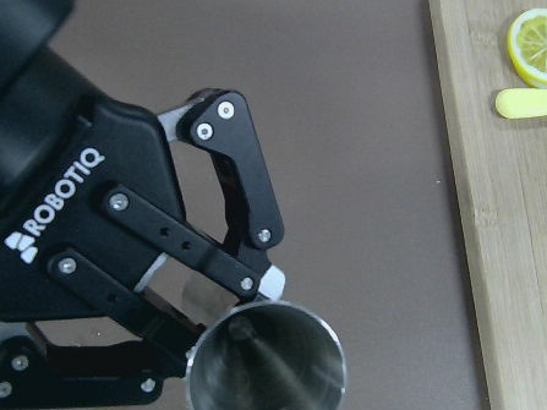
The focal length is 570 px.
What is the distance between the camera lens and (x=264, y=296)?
217 millimetres

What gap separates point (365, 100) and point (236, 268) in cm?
25.0

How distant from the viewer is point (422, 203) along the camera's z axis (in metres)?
0.413

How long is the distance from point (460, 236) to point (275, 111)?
0.162m

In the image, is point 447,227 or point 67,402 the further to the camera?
point 447,227

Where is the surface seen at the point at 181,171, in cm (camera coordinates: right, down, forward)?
(-6.3, -2.3, 38.9)

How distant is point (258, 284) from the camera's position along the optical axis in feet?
0.702

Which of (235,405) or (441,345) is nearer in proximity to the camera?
(235,405)

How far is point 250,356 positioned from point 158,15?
0.929ft

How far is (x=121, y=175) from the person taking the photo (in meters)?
0.184

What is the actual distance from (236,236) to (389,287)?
21.2cm

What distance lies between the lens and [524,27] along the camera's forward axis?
0.424 m

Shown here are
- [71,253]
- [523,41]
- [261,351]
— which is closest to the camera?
[71,253]

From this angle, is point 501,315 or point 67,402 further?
point 501,315

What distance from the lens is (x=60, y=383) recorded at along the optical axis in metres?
0.189

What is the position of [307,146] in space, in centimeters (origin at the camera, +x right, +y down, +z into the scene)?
(2.4, -4.2, 40.7)

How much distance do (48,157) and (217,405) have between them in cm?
9.2

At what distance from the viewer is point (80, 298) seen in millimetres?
184

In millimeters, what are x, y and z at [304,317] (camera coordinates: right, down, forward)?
(9, 35, 173)

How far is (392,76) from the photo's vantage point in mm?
427

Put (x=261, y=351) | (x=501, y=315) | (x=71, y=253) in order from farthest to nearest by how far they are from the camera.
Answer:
(x=501, y=315), (x=261, y=351), (x=71, y=253)

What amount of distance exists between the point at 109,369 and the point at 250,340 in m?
0.054

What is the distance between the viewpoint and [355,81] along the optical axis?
42.2cm
